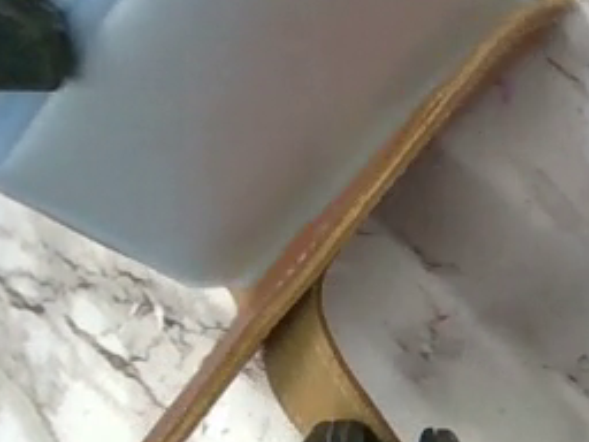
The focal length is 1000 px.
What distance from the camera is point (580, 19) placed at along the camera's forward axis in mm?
178

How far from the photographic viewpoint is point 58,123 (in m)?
0.188

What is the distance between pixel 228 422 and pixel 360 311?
0.166 ft

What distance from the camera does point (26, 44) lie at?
17.5 centimetres

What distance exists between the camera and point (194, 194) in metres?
0.194

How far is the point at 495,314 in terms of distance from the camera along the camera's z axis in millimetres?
191

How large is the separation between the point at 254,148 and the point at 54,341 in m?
0.128

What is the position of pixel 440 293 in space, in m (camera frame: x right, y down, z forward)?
(0.030, 0.015, 0.199)

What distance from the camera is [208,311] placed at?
247 mm

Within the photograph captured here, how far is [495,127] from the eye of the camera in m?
0.191

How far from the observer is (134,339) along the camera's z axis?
26.6cm

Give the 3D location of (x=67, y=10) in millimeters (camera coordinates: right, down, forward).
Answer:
(-37, -34, 176)

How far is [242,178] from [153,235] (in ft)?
0.073

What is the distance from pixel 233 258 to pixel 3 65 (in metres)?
0.055

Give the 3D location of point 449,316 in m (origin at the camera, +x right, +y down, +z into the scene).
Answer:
(0.032, 0.019, 0.198)

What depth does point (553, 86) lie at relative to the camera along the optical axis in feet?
0.596

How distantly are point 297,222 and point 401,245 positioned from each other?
0.024m
